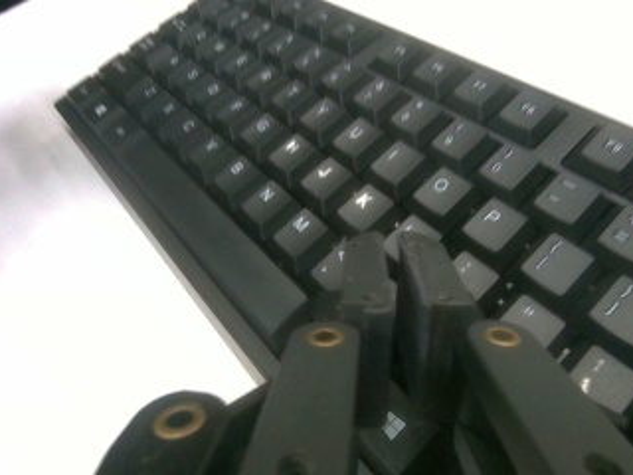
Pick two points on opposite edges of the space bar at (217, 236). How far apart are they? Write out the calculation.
Real size ≈ 1.7 cm
Opposite edges: (195, 256), (234, 223)
Size in the image = √((234 - 195)² + (256 - 223)²) = 51 px
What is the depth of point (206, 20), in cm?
21.7
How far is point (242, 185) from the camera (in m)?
0.150
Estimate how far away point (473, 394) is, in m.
0.068
